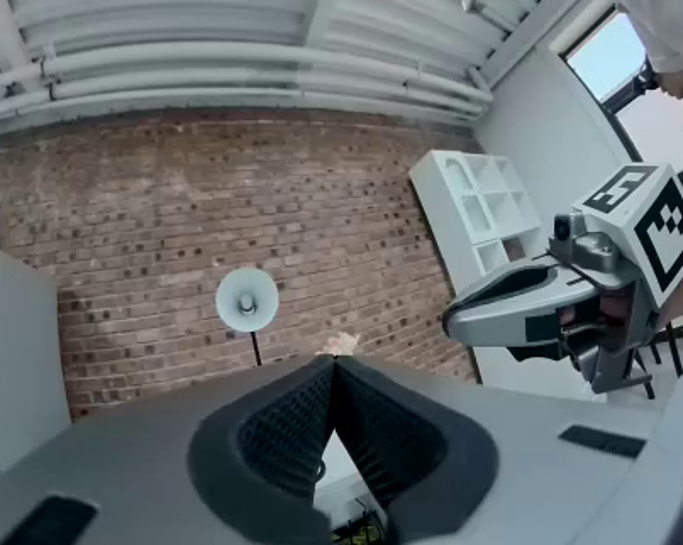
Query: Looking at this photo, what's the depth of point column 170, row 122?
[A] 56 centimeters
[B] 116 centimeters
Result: [B] 116 centimeters
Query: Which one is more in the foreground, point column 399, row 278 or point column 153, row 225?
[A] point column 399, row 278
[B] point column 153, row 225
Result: [B] point column 153, row 225
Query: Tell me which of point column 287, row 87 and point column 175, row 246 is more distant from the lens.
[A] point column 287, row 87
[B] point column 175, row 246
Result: [A] point column 287, row 87
